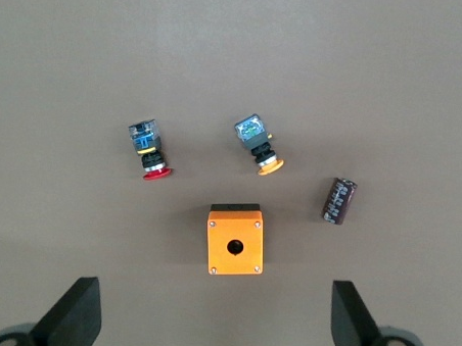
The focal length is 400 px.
How much space is there between your fingertips and the orange box @ (235, 226)? (Unit: millimetres) Roughly 357 millimeters
